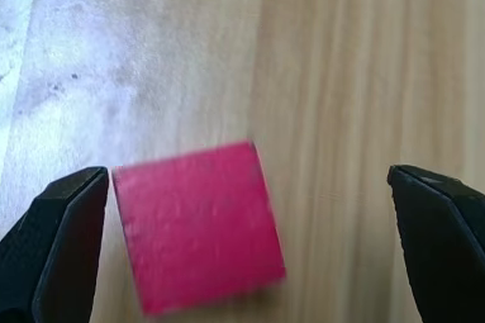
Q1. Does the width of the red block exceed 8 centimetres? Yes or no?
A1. No

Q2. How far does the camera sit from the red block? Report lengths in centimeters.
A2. 12.3 centimetres

